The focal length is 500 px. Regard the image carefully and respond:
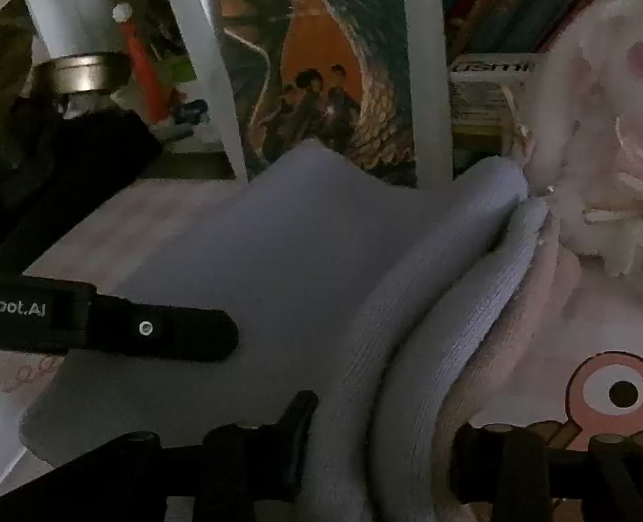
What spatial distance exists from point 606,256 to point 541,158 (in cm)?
6.3

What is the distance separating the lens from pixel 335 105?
314 mm

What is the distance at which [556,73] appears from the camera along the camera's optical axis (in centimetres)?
23.1

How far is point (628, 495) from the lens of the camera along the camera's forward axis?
0.059 meters

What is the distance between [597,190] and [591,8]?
94mm

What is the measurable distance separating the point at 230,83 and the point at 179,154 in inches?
8.38

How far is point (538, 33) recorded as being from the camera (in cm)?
32.0

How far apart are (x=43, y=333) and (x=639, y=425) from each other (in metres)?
0.220

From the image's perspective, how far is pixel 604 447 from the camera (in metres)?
0.075

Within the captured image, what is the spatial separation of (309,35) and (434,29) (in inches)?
3.12

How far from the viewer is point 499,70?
0.311 m

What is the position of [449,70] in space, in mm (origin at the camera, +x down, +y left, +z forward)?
(-134, -87, 328)

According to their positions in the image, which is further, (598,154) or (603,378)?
(598,154)

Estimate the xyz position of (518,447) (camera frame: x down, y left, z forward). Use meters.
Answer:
(0.033, -0.034, 0.080)

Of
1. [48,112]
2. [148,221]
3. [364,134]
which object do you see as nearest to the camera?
[364,134]

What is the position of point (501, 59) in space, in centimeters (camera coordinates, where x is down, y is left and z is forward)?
(-14.5, -12.5, 32.5)

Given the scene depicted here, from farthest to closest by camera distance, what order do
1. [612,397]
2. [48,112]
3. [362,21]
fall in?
[48,112] → [362,21] → [612,397]

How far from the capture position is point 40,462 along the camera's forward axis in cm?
24.8

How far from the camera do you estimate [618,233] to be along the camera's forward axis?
21.8 cm

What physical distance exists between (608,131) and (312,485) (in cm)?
20.9

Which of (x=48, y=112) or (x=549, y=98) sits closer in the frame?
(x=549, y=98)

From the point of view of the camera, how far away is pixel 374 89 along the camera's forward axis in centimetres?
28.7

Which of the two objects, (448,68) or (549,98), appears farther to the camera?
(448,68)
